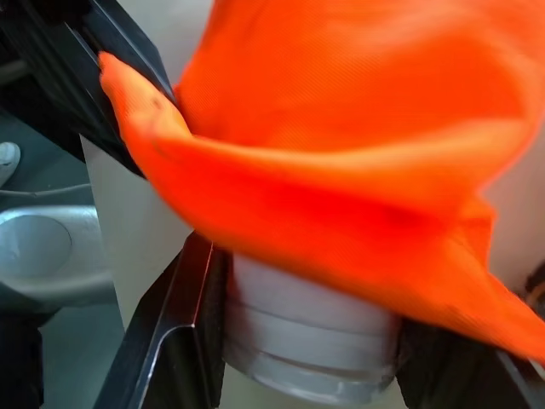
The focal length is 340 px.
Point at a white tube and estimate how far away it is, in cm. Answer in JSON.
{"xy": [311, 336], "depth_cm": 6.4}
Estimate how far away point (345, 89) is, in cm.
6.2
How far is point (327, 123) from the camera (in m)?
0.06
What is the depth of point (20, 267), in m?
0.26
